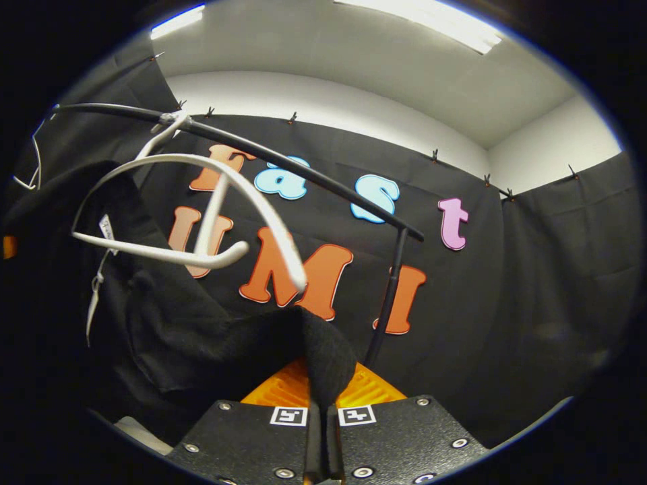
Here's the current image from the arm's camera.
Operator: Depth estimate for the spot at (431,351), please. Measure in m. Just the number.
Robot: 0.624
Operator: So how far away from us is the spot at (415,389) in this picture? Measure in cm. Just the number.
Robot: 57.1
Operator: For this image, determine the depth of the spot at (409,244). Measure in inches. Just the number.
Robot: 29.6
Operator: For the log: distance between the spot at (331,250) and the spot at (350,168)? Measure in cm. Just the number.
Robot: 42.2
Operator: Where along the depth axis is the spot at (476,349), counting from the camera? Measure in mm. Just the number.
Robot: 639
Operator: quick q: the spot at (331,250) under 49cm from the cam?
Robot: no
